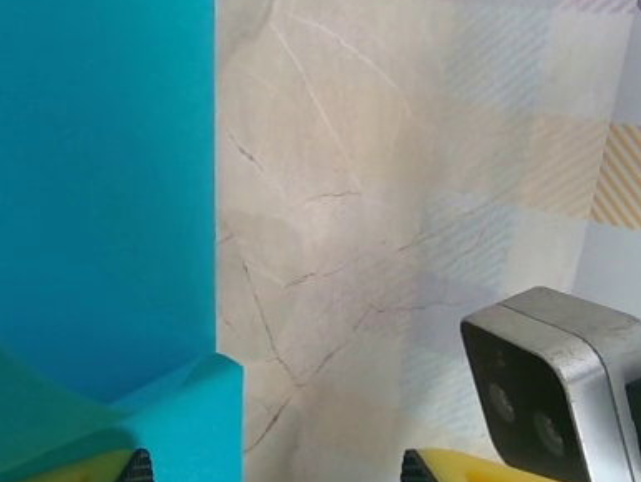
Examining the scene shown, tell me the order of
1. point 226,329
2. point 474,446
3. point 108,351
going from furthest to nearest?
point 474,446 → point 226,329 → point 108,351

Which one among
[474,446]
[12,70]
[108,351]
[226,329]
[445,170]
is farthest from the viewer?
[474,446]

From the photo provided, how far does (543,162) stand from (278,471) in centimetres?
23.1

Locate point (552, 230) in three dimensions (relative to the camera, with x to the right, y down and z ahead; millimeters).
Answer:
(135, -6, 392)

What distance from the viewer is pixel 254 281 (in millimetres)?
120

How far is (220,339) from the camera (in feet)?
0.374

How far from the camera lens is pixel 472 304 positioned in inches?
10.55

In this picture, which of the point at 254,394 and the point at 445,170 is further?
the point at 445,170

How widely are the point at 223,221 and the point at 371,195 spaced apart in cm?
5.6

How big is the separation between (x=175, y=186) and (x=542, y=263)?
1.093ft

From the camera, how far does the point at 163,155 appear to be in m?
0.089

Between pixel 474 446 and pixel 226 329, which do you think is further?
pixel 474 446

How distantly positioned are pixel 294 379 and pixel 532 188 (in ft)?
0.690

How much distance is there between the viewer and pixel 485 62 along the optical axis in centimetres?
20.8

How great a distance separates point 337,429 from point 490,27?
0.128 meters

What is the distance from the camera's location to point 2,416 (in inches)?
2.86

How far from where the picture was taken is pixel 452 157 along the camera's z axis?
201mm

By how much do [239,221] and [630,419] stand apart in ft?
0.281

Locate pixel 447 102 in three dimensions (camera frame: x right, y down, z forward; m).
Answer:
(0.035, -0.039, 0.186)

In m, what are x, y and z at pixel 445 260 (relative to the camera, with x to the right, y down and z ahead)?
(0.041, 0.006, 0.221)

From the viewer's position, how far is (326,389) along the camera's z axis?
16.1 centimetres

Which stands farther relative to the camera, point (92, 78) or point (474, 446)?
point (474, 446)

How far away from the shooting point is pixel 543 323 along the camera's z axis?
144mm
